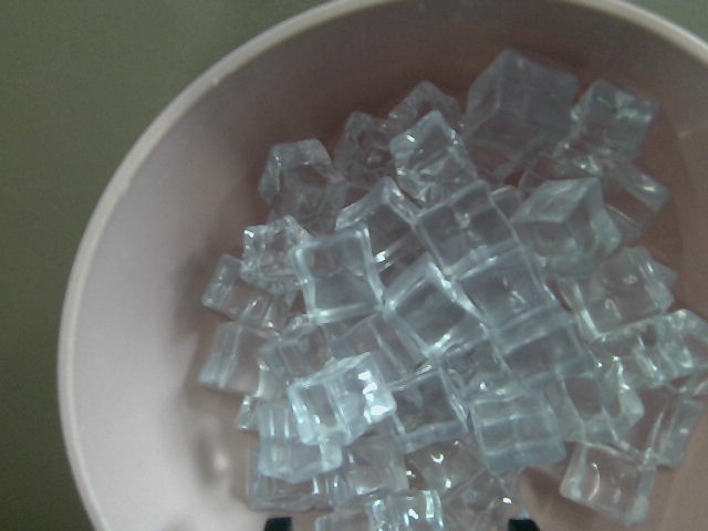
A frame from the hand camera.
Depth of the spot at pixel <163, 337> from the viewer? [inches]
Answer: approx. 6.5 in
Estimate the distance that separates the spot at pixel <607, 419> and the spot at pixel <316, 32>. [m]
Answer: approx. 0.143 m
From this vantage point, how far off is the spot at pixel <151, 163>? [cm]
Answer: approx. 12.0 cm
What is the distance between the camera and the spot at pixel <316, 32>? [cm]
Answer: approx. 11.5 cm
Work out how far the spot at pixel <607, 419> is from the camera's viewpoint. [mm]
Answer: approx. 162 mm
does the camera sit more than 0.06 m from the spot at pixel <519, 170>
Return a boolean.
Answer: true
